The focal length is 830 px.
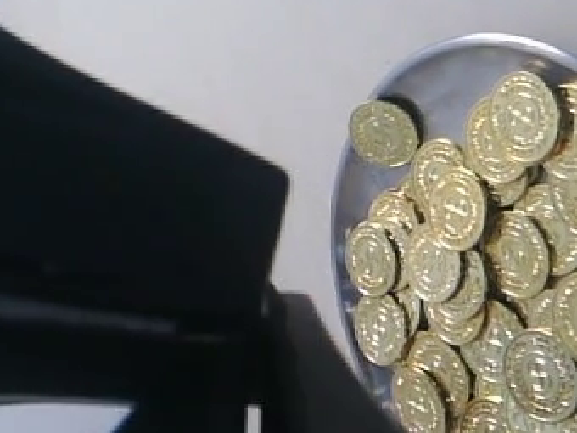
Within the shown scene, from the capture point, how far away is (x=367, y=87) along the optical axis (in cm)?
40.5

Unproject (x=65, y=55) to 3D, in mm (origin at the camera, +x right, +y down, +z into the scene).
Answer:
(-211, -152, 769)

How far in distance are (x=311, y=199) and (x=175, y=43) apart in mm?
184

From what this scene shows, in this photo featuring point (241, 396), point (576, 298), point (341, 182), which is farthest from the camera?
point (341, 182)

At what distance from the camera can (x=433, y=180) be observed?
36.7cm

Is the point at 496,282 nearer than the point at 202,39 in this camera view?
Yes

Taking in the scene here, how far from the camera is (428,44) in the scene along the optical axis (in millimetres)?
366

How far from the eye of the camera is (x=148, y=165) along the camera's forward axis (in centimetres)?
10.6

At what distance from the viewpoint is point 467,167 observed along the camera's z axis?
1.149 ft

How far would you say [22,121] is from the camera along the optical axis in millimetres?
102

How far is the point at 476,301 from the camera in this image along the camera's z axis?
1.152 ft

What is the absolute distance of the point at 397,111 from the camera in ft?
1.223

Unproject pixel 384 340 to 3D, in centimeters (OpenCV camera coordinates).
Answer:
(4.5, 5.7, 40.1)

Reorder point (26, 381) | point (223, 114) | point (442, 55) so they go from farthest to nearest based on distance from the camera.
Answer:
point (223, 114)
point (442, 55)
point (26, 381)

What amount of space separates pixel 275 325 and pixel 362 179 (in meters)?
0.303

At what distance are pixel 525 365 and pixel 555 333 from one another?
0.066 ft

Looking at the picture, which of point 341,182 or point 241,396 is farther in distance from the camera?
point 341,182

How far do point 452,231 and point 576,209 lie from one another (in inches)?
2.42

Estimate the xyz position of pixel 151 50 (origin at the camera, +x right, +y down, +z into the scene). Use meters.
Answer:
(-0.102, -0.123, 0.608)

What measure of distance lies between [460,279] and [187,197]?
0.870 ft

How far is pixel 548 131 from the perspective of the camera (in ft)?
1.001

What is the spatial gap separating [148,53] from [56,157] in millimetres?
527

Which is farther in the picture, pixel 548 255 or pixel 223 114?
pixel 223 114
